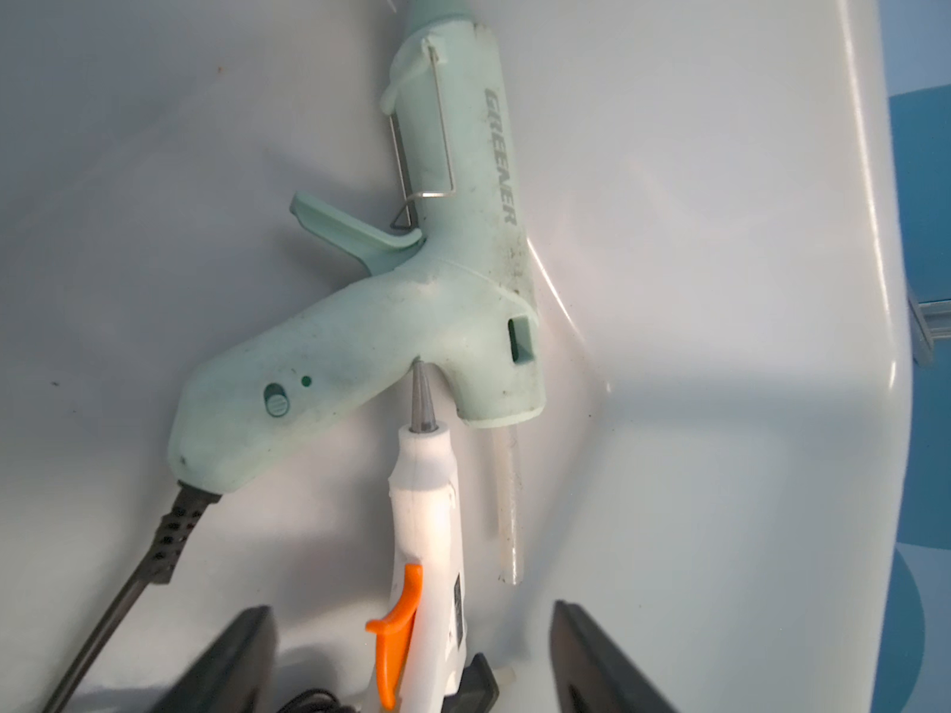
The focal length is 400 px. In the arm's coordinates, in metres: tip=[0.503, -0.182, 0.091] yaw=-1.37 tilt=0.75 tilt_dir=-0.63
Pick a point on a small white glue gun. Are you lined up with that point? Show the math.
Small white glue gun: at (428, 556)
Spot straight below the gripper: (315, 527)
Gap right in the picture ≈ 0.023 m
Gap up in the picture ≈ -0.003 m
Picture right, in the arm's axes = (cos(yaw), sin(yaw)) = (cos(-1.37), sin(-1.37)) = (0.199, -0.980)
Picture up, in the arm's axes = (-sin(yaw), cos(yaw)) = (0.980, 0.199)
Move = gap right * picture right + gap up * picture up = 0.023 * (0.199, -0.980) + (-0.003) * (0.980, 0.199) = (0.002, -0.023) m
Goal = tip + move = (0.503, -0.182) + (0.002, -0.023) = (0.505, -0.205) m
Length of the move = sqrt(0.002^2 + (-0.023)^2) = 0.023 m
Lined up (within 0.02 m)? 0.023 >= 0.02, so no
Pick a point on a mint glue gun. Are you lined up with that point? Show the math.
Mint glue gun: at (411, 321)
Spot straight below the gripper: (315, 527)
Gap right in the picture ≈ 0.018 m
Gap up in the picture ≈ 0.069 m
Picture right, in the arm's axes = (cos(yaw), sin(yaw)) = (cos(-1.37), sin(-1.37)) = (0.199, -0.980)
Picture up, in the arm's axes = (-sin(yaw), cos(yaw)) = (0.980, 0.199)
Move = gap right * picture right + gap up * picture up = 0.018 * (0.199, -0.980) + 0.069 * (0.980, 0.199) = (0.071, -0.004) m
Goal = tip + move = (0.503, -0.182) + (0.071, -0.004) = (0.574, -0.186) m
Length of the move = sqrt(0.071^2 + (-0.004)^2) = 0.071 m
Lined up (within 0.02 m)? 0.071 >= 0.02, so no
